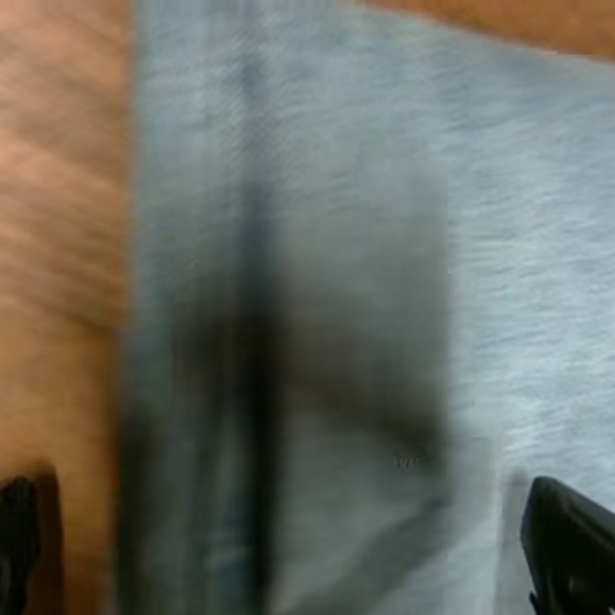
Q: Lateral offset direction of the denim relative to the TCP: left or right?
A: Right.
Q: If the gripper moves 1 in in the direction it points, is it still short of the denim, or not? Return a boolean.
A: True
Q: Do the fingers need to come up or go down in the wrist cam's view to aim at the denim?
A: Up.
